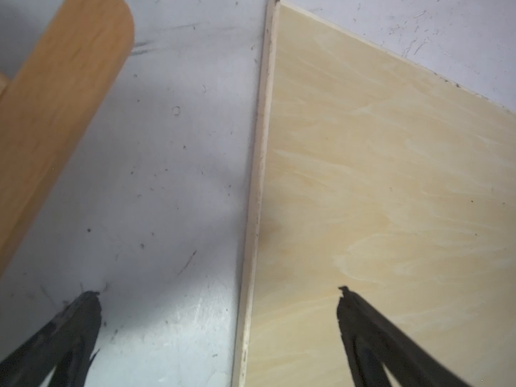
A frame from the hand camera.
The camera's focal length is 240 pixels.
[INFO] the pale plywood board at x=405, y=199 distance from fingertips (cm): 16.0
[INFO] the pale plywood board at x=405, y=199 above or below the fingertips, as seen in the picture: above
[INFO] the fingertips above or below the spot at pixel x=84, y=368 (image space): above
